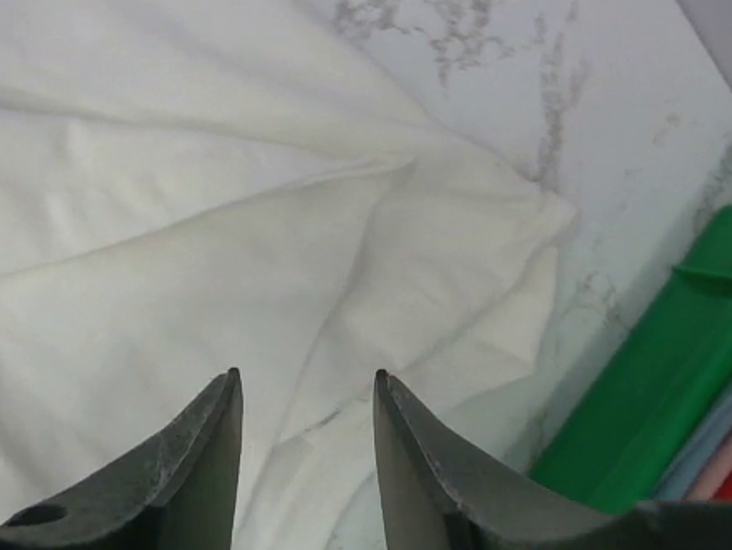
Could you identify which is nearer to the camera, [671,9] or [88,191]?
[88,191]

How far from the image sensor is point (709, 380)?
0.253 metres

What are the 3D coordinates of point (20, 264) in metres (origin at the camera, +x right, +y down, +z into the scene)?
(-0.120, -0.004, 0.216)

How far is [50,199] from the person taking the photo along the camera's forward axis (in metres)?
0.217

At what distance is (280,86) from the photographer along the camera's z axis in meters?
0.241

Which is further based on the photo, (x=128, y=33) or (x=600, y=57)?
(x=600, y=57)

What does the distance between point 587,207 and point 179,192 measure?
179 millimetres

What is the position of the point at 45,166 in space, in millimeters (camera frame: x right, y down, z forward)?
(-110, -37, 215)

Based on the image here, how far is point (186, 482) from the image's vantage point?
8.5 centimetres

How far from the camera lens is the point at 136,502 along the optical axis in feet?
0.252

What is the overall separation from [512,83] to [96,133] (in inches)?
6.56

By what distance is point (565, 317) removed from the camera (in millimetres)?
303

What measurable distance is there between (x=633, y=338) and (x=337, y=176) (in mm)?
164

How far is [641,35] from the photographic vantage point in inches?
11.69

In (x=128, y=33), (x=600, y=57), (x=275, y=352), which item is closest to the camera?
(x=128, y=33)

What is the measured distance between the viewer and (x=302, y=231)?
25.2 centimetres

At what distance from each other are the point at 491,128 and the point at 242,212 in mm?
110

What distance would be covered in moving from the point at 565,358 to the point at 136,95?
0.216 meters

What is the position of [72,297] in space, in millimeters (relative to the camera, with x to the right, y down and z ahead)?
(-105, 8, 223)

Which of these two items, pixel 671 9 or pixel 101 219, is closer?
pixel 101 219

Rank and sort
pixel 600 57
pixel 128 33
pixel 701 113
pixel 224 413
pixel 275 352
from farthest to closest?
pixel 701 113 > pixel 600 57 > pixel 275 352 > pixel 128 33 > pixel 224 413

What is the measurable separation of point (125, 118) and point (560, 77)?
7.09 inches

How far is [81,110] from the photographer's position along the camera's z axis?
218mm
